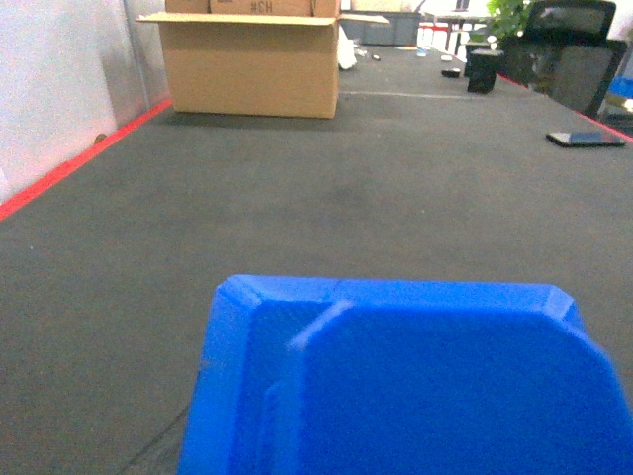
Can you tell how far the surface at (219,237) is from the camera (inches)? 22.8 inches
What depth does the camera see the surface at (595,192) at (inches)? 29.6 inches
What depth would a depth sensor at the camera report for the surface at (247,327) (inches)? 2.7 inches
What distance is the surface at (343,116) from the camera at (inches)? 45.5 inches
